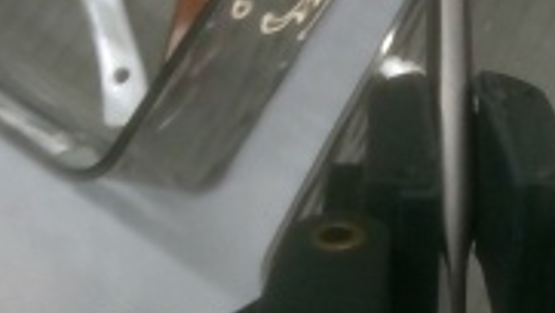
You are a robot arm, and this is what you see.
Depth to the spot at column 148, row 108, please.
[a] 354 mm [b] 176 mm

[b] 176 mm

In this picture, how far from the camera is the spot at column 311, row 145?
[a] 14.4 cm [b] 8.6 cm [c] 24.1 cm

[c] 24.1 cm

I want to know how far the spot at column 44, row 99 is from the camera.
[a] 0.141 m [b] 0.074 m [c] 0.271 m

[c] 0.271 m

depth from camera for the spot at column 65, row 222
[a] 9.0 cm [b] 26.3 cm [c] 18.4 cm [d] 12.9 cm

[b] 26.3 cm

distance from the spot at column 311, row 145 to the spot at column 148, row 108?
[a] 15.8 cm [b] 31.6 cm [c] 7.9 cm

[c] 7.9 cm

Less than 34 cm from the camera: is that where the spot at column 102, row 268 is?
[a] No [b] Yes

[b] Yes

